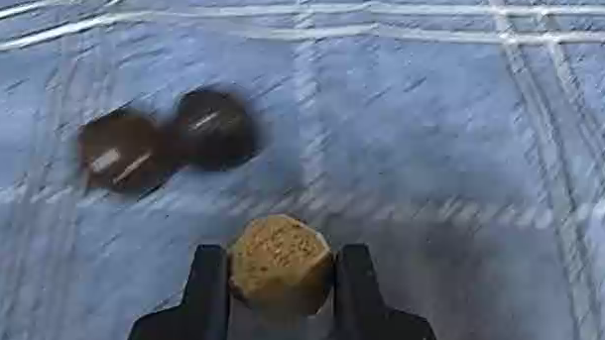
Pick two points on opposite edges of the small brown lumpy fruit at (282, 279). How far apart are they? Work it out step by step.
Physical size ≈ 2.1 cm
Edge pixels: (282, 214), (282, 319)
Size in the image = 319 − 214 = 105 px
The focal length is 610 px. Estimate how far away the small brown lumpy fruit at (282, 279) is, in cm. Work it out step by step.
Depth = focal length × physical size / size in the image = 610 × 2.1 / 105 = 12.2 cm
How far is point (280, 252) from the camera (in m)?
0.117
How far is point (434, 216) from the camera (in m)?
0.153
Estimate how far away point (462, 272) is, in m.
0.142
